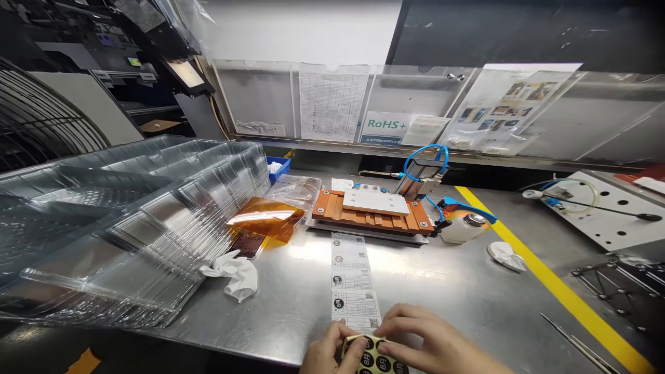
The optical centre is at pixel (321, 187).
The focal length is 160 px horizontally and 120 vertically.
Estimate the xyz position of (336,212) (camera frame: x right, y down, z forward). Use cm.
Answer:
(4.0, 8.8, 43.5)

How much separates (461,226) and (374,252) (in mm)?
242

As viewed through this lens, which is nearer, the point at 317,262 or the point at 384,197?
the point at 317,262

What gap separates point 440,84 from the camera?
18.06 inches

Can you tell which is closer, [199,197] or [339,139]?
[199,197]

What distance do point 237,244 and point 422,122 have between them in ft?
2.412

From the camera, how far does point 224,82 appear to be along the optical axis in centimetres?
54.6

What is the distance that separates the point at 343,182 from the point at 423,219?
13.67 inches

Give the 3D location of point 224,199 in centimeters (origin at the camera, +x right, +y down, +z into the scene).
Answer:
(-20.9, 3.4, 35.5)

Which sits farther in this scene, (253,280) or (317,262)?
(317,262)

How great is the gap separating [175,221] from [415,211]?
1.729 feet

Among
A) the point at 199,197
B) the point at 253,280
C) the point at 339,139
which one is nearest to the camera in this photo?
the point at 199,197

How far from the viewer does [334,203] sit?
46.4 centimetres

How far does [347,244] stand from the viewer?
1.449 ft

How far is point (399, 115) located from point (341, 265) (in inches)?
24.51

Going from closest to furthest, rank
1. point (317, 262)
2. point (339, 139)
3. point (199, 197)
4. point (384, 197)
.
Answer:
1. point (199, 197)
2. point (317, 262)
3. point (384, 197)
4. point (339, 139)

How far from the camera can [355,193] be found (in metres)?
0.469

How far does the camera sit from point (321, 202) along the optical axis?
463 millimetres

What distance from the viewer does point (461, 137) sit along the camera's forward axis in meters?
0.557

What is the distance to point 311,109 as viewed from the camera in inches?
22.54

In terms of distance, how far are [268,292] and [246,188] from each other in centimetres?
31.3

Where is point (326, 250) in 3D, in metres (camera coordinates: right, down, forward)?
(0.015, 0.216, 0.425)

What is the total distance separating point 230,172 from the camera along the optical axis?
0.362 meters
